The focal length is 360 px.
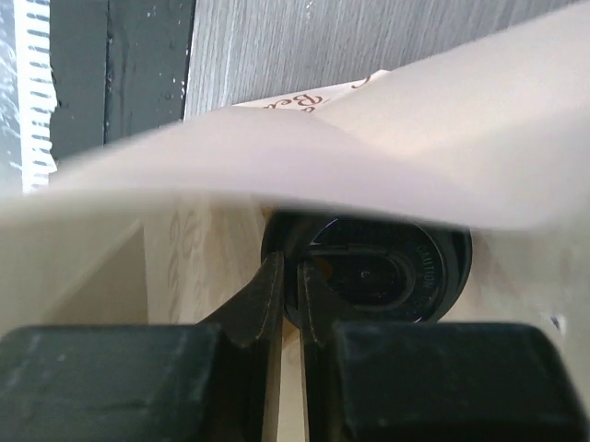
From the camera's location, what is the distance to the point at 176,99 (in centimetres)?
28.4

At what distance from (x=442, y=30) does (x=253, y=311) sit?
0.905ft

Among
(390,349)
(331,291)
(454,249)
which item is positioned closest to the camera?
(390,349)

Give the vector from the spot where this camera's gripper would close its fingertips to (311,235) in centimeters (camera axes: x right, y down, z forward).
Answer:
(0.8, -1.2, -1.1)

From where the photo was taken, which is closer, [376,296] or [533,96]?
[376,296]

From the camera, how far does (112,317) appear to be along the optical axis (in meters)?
0.312

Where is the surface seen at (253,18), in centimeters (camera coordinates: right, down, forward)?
(-3.2, -15.1, 26.7)

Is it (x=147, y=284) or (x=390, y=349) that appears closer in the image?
(x=390, y=349)

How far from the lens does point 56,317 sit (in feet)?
1.002

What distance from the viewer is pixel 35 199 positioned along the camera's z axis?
28.1cm

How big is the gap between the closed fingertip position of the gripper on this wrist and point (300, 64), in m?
0.189

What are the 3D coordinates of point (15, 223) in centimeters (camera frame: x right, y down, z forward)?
(-22.1, 0.2, 28.1)

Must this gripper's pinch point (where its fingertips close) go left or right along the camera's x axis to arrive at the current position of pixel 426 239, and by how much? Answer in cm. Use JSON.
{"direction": "right", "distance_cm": 5.3}

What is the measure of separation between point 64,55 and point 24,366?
0.316m

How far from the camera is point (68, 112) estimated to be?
28.5cm

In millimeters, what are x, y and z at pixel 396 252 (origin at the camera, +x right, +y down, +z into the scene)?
(39, 13, 140)

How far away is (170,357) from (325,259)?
11.2 cm

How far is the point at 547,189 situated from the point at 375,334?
1.096 ft

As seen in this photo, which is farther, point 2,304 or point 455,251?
point 2,304

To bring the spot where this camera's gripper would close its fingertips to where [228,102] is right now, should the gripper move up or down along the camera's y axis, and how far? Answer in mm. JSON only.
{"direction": "up", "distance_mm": 112}

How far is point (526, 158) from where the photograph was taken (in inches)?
11.39

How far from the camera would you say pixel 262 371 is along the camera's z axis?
0.072 meters

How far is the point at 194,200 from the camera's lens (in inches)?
11.18

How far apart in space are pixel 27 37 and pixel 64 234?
150 mm

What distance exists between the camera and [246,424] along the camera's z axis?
0.215ft

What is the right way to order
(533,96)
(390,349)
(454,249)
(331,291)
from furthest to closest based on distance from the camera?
(533,96)
(454,249)
(331,291)
(390,349)

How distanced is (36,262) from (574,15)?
0.454 metres
